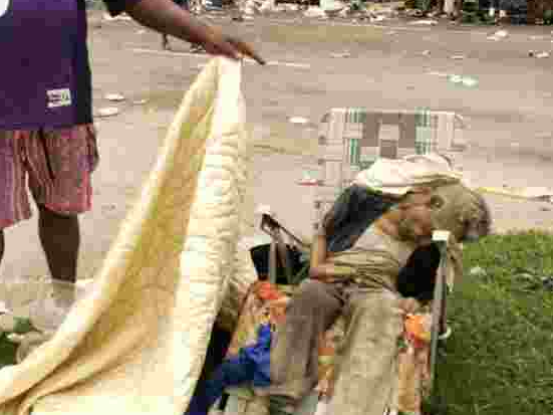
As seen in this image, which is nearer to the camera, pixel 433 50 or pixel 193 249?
pixel 193 249

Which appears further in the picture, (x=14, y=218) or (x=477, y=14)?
(x=477, y=14)

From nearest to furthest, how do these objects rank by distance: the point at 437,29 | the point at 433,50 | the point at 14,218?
the point at 14,218 → the point at 433,50 → the point at 437,29

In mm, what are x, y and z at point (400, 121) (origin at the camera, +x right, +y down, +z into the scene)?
(605, -420, 3677)

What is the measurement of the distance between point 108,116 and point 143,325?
16.6 ft

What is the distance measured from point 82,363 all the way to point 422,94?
593cm

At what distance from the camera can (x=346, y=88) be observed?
808 centimetres

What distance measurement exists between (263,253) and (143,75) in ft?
20.8

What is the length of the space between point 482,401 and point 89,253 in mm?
2358

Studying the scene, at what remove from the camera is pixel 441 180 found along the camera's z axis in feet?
10.4

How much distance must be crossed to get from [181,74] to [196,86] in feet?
22.2

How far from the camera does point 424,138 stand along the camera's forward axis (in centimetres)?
364

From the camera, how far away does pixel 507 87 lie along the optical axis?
800 cm

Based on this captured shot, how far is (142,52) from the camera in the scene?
10932 millimetres

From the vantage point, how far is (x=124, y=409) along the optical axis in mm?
2307

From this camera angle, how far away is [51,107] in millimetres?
2722

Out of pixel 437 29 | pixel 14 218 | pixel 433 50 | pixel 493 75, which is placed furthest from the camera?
pixel 437 29

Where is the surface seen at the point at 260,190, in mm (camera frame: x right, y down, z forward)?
(-106, -116, 5157)

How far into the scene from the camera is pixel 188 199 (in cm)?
259

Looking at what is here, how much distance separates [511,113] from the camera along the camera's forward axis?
697cm

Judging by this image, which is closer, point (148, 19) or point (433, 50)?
point (148, 19)

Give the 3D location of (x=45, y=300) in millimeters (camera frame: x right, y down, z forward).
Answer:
(-991, 400, 3365)

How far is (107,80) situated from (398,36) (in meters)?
4.95
